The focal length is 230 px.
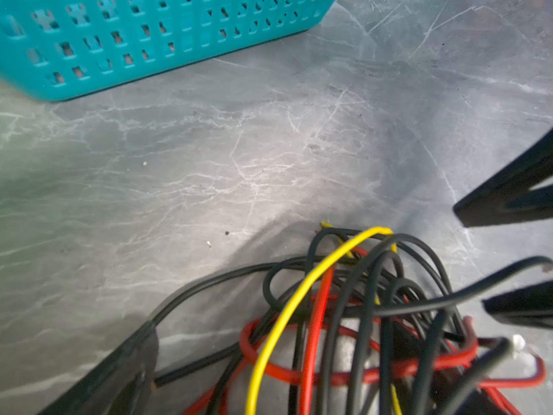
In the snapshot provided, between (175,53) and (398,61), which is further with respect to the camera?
(398,61)

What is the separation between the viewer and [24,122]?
0.113 metres

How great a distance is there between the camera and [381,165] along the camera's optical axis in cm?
15.1

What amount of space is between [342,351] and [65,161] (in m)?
0.158

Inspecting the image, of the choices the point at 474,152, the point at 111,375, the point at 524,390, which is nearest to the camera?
the point at 111,375

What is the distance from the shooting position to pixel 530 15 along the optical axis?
0.858 ft

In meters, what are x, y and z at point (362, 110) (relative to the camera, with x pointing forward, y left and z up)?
(0.162, -0.060, 0.064)

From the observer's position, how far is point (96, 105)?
4.84 inches

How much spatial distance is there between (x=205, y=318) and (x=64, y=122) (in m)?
0.117

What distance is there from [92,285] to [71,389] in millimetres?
47

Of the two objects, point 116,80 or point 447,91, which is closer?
point 116,80

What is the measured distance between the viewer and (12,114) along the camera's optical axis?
0.369ft

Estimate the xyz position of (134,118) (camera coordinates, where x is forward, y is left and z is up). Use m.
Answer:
(0.125, 0.077, 0.046)

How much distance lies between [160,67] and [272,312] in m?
0.135

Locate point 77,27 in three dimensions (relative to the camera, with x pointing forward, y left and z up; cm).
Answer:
(8.8, 7.7, 6.5)

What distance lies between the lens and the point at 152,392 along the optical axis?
92 mm

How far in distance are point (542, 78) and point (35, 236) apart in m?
0.402

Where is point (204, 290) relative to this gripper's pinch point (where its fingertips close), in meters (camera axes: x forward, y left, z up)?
(0.011, 0.032, 0.013)

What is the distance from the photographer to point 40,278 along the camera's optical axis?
95 mm

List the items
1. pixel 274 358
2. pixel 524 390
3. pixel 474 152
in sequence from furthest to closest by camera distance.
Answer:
1. pixel 474 152
2. pixel 524 390
3. pixel 274 358

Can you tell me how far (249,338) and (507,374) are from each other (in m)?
0.140

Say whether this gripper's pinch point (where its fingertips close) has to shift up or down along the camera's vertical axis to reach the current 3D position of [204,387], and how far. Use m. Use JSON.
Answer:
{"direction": "down", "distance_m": 0.020}

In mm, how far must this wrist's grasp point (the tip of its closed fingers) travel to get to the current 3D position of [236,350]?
19

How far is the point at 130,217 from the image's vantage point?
0.360ft

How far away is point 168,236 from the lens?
0.111m

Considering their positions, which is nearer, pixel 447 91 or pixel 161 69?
pixel 161 69

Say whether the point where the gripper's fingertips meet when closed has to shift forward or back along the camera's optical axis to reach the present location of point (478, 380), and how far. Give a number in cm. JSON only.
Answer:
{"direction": "back", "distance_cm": 2.8}
